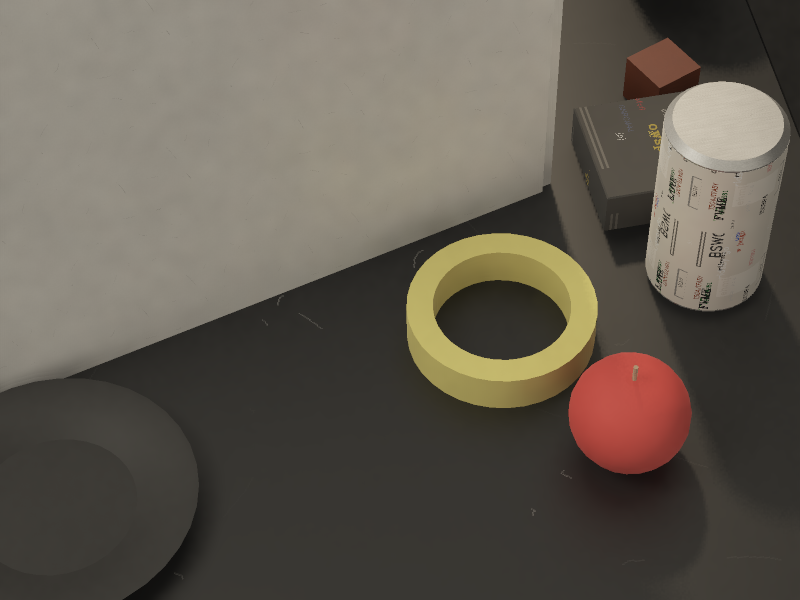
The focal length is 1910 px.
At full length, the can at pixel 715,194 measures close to 13.1 cm.
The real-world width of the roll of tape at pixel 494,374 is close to 10.3 cm.
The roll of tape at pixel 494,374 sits 101.6 cm from the camera.
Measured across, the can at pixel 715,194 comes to 6.5 cm.
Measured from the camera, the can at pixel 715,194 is 99.4 cm away.
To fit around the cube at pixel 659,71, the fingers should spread 4.2 cm.
